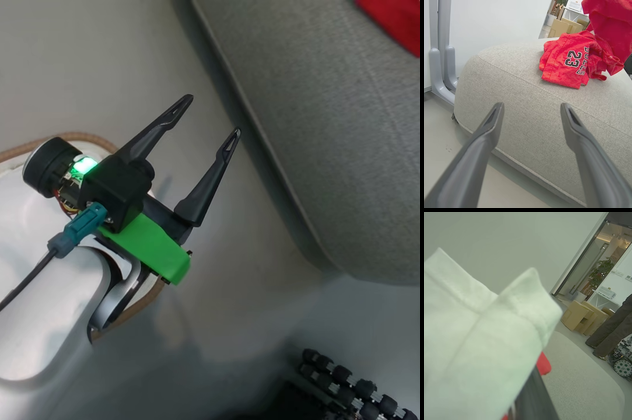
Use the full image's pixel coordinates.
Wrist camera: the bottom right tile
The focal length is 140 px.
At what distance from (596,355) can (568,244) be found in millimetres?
1845

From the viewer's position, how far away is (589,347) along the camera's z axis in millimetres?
2366

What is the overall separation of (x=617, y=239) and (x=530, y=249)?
13.287 ft

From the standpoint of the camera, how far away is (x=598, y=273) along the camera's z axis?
13.023 feet

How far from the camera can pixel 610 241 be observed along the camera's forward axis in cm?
384.8

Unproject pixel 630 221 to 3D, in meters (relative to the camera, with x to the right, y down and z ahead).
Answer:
(2.129, -1.968, 3.225)

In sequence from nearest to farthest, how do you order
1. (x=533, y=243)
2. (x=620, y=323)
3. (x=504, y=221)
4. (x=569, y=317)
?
(x=504, y=221) < (x=533, y=243) < (x=620, y=323) < (x=569, y=317)

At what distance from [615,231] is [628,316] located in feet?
9.343

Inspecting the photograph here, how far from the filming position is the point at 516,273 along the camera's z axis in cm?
75.0

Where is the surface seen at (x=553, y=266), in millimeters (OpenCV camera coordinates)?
(152, -303, 906)

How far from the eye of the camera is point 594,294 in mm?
3377

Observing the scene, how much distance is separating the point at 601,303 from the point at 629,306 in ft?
4.108

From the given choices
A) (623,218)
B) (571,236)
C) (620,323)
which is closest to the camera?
(571,236)

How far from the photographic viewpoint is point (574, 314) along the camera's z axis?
2.465 metres

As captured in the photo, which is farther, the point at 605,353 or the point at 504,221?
the point at 605,353

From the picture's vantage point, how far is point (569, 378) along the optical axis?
0.630 meters

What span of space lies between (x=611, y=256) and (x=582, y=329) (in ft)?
7.839

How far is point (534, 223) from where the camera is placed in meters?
0.632

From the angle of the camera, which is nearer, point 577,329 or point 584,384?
point 584,384

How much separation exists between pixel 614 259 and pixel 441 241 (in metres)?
4.240

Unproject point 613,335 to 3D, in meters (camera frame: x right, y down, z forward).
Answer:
(1.135, 0.259, 2.110)

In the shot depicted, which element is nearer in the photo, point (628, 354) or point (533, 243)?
point (533, 243)

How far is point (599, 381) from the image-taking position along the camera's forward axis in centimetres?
76.2
